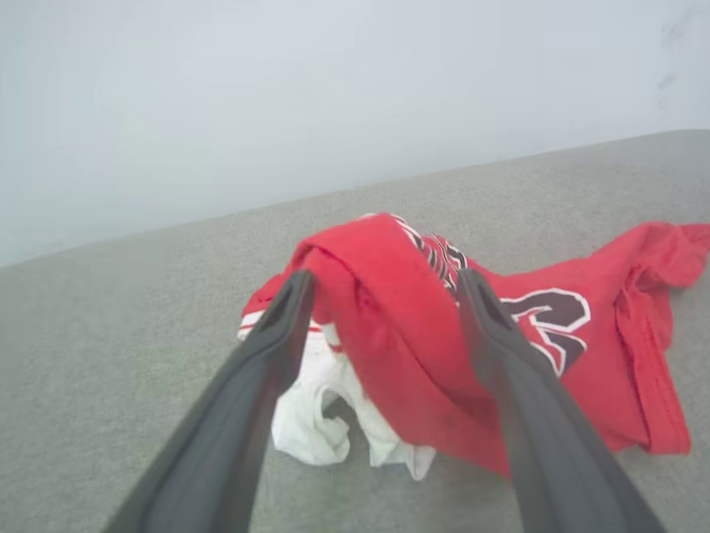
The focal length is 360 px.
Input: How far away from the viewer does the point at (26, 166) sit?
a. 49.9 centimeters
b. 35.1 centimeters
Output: a
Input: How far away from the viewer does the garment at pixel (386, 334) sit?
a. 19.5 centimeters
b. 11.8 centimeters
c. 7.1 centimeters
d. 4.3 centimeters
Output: b
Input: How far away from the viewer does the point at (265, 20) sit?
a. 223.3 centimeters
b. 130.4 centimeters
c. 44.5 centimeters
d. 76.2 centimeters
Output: c
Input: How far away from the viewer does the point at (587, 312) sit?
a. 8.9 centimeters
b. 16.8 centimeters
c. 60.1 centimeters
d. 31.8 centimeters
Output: b
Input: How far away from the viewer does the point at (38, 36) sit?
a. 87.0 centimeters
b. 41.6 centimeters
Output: b
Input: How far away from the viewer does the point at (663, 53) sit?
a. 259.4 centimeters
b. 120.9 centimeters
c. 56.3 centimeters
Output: c
